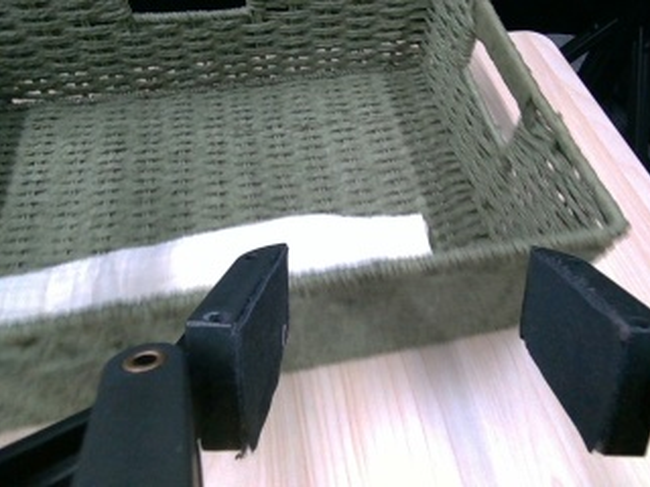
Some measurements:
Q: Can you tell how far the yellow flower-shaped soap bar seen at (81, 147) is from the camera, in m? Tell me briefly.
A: I can't find the yellow flower-shaped soap bar in this picture.
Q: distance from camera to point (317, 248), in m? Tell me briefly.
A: Maybe 0.300 m.
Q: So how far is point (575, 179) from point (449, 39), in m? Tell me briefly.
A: Close to 0.171 m.
